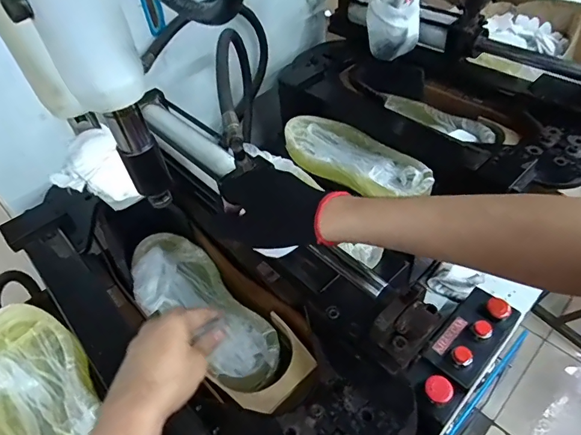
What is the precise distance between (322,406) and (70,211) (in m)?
0.484

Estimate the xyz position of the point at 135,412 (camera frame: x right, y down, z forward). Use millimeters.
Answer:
(-114, 143, 298)

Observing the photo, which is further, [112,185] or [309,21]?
[309,21]

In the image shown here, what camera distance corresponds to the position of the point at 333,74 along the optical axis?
33.16 inches

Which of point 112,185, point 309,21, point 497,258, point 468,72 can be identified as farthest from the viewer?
point 309,21

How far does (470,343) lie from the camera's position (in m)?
0.641

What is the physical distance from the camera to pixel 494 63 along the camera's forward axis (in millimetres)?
782

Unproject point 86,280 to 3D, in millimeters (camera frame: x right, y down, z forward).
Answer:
(-266, 83, 534)

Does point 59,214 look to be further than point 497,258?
Yes

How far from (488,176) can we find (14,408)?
0.689 m

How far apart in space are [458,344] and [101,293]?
0.527 metres

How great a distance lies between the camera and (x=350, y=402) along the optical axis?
0.409 m

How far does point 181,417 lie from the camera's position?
0.402 meters

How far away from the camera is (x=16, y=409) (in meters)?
0.481

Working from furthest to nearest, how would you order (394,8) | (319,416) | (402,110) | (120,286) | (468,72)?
1. (402,110)
2. (468,72)
3. (394,8)
4. (120,286)
5. (319,416)

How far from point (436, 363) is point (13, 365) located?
0.587m

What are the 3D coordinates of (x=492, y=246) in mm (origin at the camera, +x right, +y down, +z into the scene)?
(148, 21, 299)

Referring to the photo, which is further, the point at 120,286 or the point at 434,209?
the point at 120,286

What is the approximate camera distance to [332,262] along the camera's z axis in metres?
0.447

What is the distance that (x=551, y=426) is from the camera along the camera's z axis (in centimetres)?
133.7

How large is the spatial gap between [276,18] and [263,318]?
70.1 cm

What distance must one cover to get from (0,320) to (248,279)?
0.325m

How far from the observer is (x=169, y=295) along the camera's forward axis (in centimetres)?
57.3
